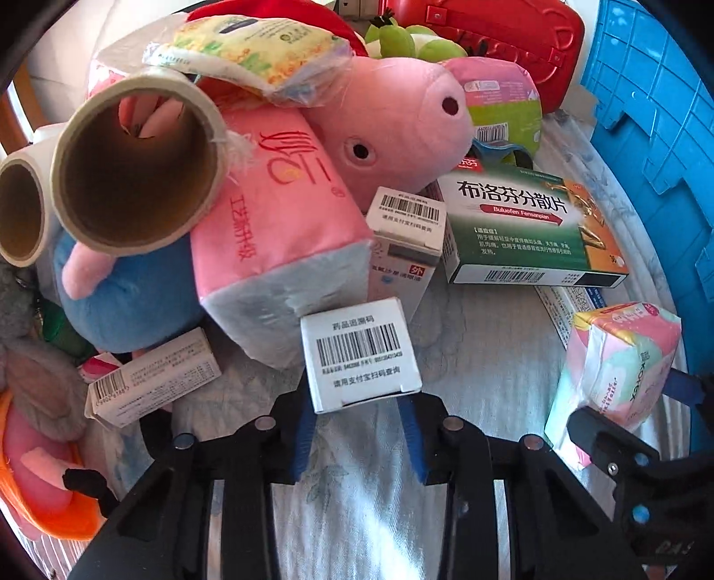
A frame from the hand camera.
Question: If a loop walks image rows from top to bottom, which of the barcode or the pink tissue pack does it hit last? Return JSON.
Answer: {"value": "the barcode"}

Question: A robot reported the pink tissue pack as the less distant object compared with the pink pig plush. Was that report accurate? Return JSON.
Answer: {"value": "yes"}

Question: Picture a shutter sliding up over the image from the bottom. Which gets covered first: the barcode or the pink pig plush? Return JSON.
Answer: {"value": "the barcode"}

